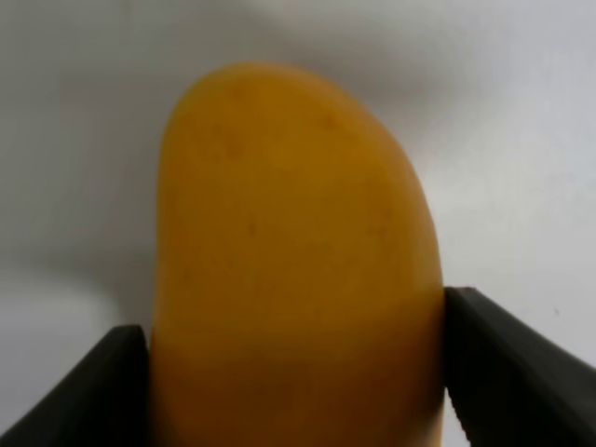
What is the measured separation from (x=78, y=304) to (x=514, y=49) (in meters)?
0.14

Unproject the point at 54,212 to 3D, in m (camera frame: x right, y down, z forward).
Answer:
(-0.066, -0.003, 0.154)

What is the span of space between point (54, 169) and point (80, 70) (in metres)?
0.03

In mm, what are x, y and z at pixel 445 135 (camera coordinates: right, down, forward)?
(38, -23, 148)

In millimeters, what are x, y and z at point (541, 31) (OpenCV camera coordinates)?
(58, -47, 139)

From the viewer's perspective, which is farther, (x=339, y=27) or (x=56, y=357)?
(x=56, y=357)

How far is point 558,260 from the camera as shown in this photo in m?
0.16

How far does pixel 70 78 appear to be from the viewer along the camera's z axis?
14.1 centimetres

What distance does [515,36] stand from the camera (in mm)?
139

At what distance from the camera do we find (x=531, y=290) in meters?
0.17

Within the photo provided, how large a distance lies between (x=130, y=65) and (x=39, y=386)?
0.10 m

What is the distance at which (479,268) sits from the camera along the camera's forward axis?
16.3cm

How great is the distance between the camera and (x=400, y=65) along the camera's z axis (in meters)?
0.14

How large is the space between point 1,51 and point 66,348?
0.279 ft

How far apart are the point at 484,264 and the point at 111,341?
10.4 centimetres

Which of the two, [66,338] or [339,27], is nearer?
[339,27]

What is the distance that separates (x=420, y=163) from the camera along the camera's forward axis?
15.1 centimetres

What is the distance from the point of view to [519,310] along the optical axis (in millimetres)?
169

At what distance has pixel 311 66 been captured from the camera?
14.2cm

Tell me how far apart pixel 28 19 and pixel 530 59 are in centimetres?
12.1
